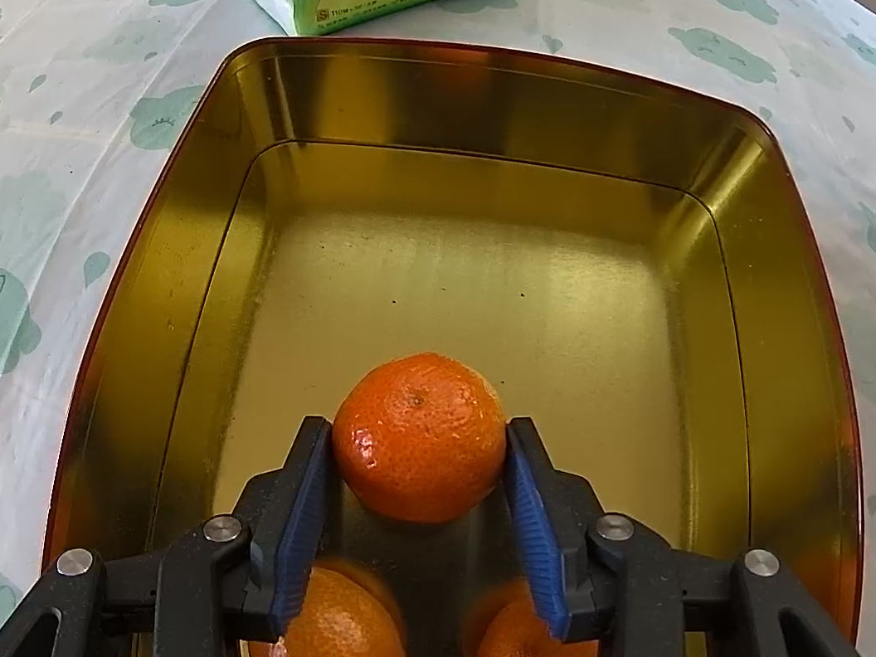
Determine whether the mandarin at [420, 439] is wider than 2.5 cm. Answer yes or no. yes
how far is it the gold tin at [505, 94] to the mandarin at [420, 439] 10.9 cm
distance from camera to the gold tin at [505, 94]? 15.0 cm
